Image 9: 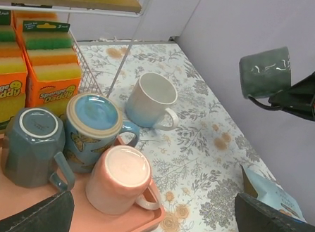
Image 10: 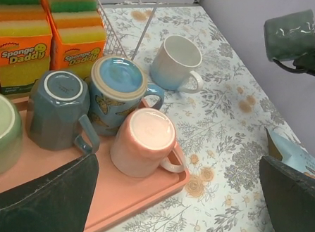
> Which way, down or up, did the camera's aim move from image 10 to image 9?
Up
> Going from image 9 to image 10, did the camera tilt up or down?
Down
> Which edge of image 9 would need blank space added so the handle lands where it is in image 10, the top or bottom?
Bottom
